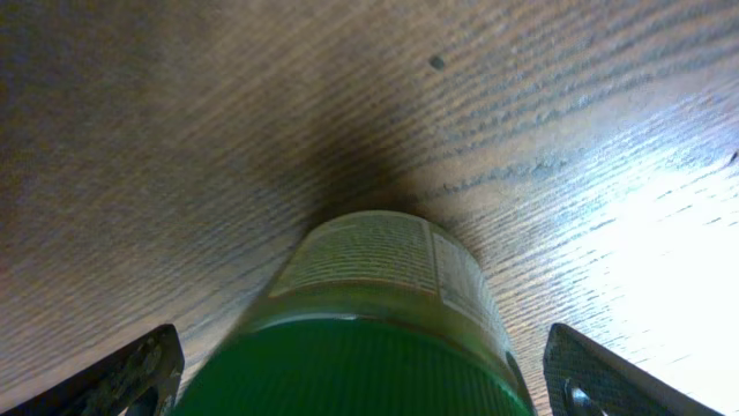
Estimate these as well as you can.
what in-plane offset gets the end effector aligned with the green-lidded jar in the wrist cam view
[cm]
right by 0 cm, up by 3 cm
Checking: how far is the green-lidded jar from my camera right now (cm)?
6 cm
